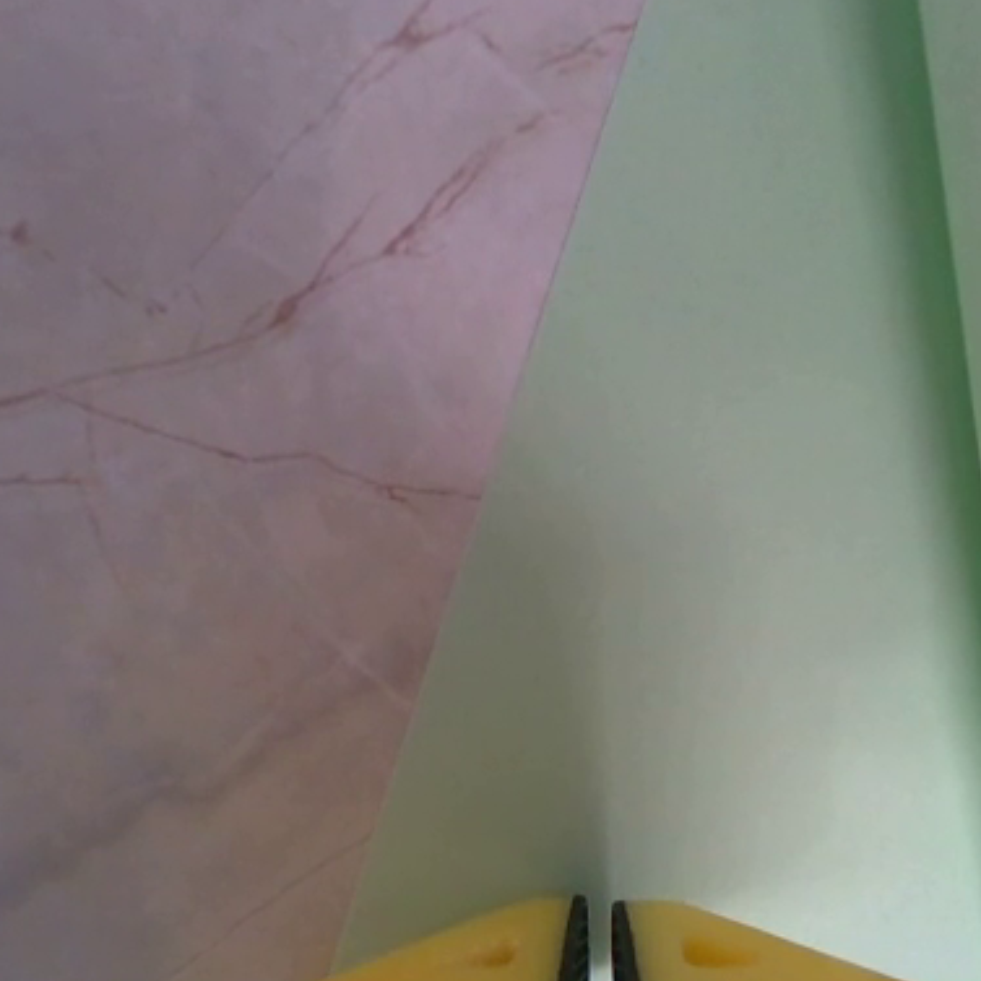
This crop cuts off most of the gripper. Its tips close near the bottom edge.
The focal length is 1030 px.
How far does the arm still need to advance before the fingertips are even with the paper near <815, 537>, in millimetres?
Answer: 13 millimetres
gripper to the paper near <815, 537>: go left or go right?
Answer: right
